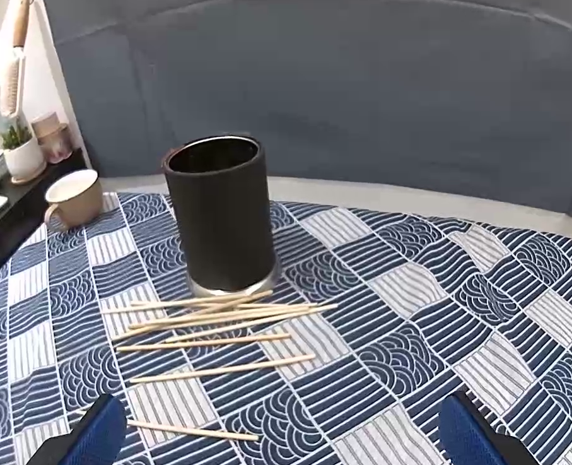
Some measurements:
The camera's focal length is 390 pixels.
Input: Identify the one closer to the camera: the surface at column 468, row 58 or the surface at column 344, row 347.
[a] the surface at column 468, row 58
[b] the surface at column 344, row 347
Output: [b]
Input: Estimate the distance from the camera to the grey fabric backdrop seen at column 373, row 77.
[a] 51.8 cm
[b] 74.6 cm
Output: [a]
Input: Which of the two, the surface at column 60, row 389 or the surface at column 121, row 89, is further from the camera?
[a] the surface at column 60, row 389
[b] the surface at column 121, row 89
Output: [b]
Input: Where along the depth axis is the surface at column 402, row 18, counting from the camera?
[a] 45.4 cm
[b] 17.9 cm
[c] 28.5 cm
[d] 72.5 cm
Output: [a]
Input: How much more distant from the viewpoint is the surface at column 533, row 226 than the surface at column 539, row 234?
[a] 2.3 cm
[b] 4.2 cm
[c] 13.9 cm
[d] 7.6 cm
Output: [d]
